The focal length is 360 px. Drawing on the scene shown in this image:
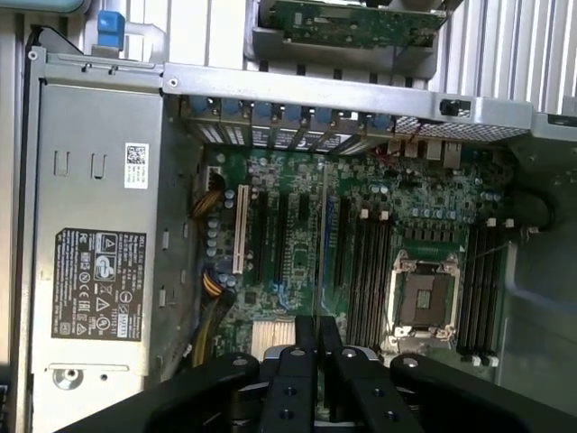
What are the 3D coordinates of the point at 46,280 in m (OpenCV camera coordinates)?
(-0.137, 0.034, 0.200)

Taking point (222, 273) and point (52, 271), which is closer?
point (52, 271)

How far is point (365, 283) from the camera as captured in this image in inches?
14.46

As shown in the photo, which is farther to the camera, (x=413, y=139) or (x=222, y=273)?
(x=222, y=273)

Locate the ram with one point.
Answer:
(322, 244)

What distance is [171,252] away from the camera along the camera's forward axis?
0.25 meters

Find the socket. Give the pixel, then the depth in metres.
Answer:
(424, 302), 0.374 metres

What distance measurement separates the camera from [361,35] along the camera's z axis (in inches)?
13.11

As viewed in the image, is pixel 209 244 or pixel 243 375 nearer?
pixel 243 375

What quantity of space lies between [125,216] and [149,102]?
0.07m

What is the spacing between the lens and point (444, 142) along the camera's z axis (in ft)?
1.11

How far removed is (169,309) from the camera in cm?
25.0

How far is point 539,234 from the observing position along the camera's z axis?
0.35 metres

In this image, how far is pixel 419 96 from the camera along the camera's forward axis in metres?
0.21

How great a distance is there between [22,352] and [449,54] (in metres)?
0.46

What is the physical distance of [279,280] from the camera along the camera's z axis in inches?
13.91

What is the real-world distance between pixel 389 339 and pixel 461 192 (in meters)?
0.17

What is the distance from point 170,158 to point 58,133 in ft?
0.20

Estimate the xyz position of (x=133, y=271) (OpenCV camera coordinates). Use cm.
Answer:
(-9.0, 3.0, 20.6)
